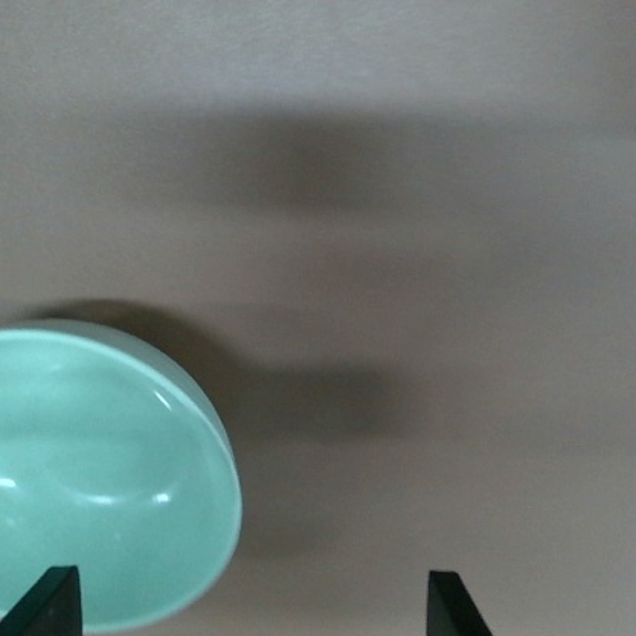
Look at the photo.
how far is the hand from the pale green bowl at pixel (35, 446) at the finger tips About 14.5 centimetres from the pale green bowl.
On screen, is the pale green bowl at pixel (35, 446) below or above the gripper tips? The pale green bowl at pixel (35, 446) appears above the gripper tips in the frame.
